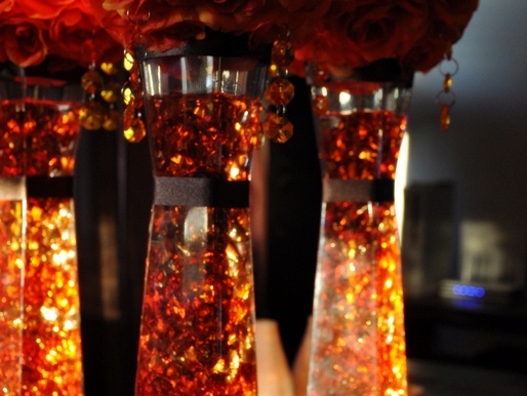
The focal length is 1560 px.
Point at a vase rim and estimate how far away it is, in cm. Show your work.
Position in the image: (212, 47)
Edges: (136, 50), (272, 45)
Size in the image = √((272 − 136)² + (50 − 45)²) = 136 px
Real size ≈ 9.7 cm
Depth = focal length × real size ÷ size in the image = 1560 × 9.7 ÷ 136 = 111.3 cm
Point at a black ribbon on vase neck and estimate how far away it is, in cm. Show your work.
Position in the image: (201, 192)
Edges: (154, 189), (249, 195)
Size in the image = √((249 − 154)² + (195 − 189)²) = 95 px
Real size ≈ 7.0 cm
Depth = focal length × real size ÷ size in the image = 1560 × 7.0 ÷ 95 = 114.9 cm
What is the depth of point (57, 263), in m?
1.328
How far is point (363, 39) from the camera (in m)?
1.259
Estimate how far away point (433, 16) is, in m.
1.295
